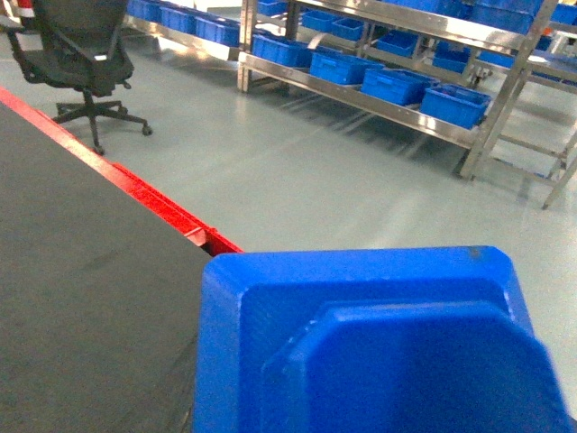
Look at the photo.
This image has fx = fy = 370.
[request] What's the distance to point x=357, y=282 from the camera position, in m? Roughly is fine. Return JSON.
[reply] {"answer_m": 0.08}
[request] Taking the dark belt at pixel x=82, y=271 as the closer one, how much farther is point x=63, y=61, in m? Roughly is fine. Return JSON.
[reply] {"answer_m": 1.43}
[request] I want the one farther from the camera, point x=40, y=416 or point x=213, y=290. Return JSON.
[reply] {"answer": "point x=40, y=416"}
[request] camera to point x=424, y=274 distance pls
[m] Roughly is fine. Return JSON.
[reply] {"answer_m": 0.08}
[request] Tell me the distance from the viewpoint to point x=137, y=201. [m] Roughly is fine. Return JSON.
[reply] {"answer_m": 0.53}
